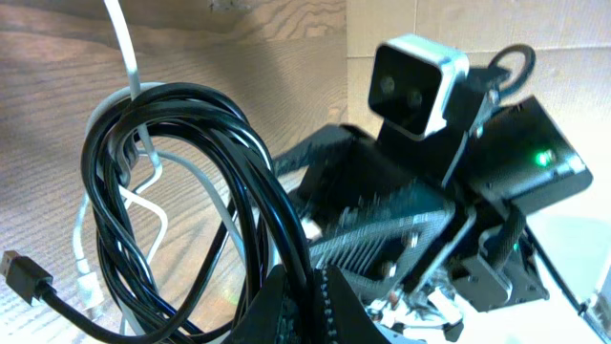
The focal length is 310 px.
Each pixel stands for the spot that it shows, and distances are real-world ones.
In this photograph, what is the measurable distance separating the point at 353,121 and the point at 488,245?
0.692 meters

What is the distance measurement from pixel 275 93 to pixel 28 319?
0.379 metres

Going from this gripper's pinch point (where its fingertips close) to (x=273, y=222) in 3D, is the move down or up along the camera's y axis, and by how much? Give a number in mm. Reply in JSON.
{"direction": "up", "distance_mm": 20}

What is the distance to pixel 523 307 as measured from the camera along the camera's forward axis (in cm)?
25.9

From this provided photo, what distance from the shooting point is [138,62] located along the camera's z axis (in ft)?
0.841

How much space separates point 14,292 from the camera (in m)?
0.193

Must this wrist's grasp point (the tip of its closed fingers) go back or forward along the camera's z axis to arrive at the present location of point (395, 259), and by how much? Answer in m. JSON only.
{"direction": "forward", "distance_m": 0.054}

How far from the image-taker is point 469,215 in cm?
16.0

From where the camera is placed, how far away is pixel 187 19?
30.0 cm

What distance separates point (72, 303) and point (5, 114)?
0.138 m

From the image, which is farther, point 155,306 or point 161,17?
point 161,17

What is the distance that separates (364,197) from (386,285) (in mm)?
48

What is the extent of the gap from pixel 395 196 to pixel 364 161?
35mm

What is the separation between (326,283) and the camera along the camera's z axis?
0.264 feet

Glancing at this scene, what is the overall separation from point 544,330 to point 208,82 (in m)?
0.395

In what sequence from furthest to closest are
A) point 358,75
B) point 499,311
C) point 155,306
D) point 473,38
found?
1. point 358,75
2. point 473,38
3. point 499,311
4. point 155,306

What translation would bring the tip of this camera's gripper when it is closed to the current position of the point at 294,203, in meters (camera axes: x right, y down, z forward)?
(-0.007, -0.015, 0.093)

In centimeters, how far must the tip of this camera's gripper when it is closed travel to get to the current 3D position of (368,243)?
5.1

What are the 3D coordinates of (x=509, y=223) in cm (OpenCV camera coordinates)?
(14.8, 3.7, 22.6)

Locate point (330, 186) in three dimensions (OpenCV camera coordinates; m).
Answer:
(0.014, 0.009, 0.194)

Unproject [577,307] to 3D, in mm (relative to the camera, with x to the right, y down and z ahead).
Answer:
(249, 125, 285)

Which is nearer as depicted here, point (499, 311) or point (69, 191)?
point (69, 191)

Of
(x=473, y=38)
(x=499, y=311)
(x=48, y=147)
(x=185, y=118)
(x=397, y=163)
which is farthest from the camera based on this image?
(x=473, y=38)

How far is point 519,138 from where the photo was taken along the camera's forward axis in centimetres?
19.9

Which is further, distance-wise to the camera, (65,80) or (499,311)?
(499,311)

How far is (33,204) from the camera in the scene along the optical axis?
0.645ft

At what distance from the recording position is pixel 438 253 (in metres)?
0.164
